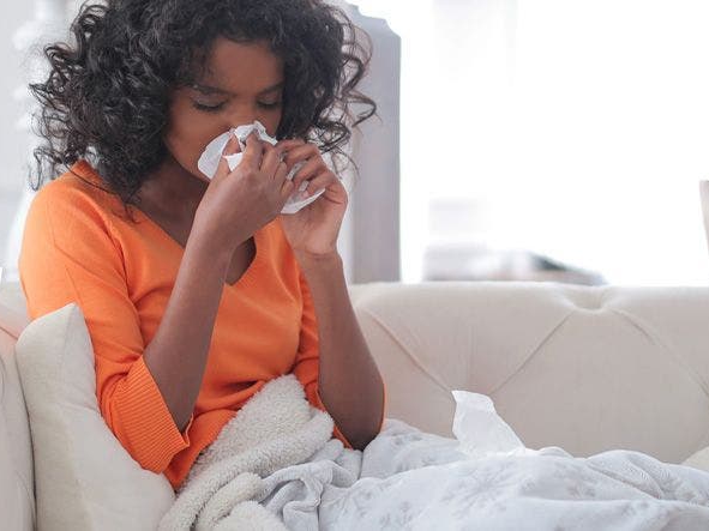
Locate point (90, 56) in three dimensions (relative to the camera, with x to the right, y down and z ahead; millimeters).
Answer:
(-293, -232, 1454)

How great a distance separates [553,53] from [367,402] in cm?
507

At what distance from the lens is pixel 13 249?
226 centimetres

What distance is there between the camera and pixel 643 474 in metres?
1.11

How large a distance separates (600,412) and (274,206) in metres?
0.58

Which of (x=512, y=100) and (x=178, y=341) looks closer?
(x=178, y=341)

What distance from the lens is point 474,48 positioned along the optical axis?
6458 millimetres

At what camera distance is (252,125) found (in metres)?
1.37

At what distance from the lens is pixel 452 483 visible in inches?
42.0

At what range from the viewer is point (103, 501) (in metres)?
1.14

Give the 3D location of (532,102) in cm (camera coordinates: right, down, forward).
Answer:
(87, -80, 639)

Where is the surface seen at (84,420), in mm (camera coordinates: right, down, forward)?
(-243, 139, 1177)

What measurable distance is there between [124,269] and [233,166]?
0.17m

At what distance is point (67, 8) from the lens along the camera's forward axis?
257 centimetres

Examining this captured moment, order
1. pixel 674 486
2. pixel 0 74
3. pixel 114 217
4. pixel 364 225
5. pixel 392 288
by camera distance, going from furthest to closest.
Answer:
1. pixel 0 74
2. pixel 364 225
3. pixel 392 288
4. pixel 114 217
5. pixel 674 486

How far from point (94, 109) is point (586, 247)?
16.8 feet

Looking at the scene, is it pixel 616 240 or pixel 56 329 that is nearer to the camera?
pixel 56 329

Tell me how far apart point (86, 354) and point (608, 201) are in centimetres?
529

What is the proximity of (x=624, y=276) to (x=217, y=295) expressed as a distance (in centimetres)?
513

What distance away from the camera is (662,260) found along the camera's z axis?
20.5 feet

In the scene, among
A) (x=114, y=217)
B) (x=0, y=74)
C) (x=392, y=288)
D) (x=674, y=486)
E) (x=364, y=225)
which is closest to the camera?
(x=674, y=486)

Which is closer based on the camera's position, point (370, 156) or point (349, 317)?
point (349, 317)

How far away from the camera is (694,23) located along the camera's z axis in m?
6.26
